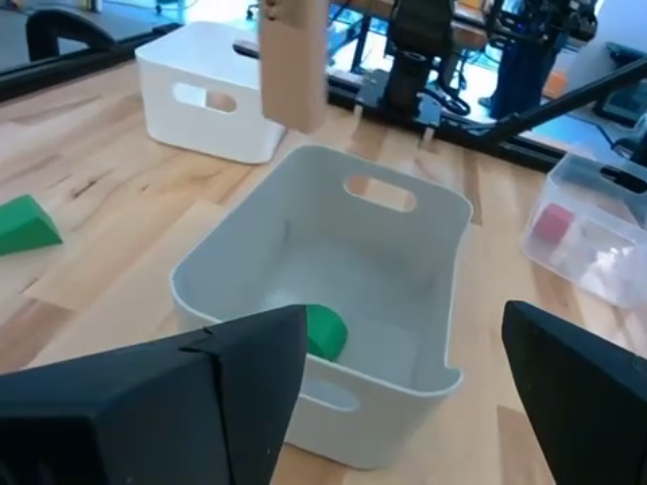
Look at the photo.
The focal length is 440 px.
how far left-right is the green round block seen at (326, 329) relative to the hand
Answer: To line the gripper up with the green round block seen at (326, 329), it needs to move 3.5 cm left.
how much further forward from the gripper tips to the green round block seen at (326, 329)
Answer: The along-axis distance from the fingertips to the green round block seen at (326, 329) works out to 14.3 cm.
